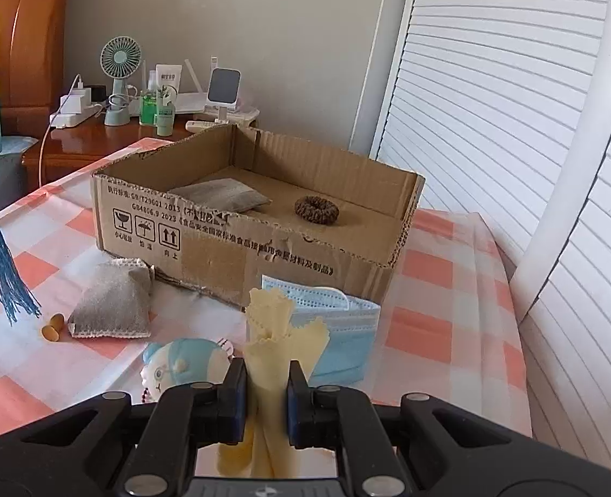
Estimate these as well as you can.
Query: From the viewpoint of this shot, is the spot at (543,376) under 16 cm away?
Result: No
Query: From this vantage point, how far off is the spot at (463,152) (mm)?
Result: About 653 mm
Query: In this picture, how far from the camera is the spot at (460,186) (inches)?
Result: About 25.9 in
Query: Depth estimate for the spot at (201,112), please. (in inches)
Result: About 35.1 in
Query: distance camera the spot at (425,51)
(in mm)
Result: About 808 mm
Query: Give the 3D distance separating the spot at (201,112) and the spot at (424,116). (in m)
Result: About 0.508 m
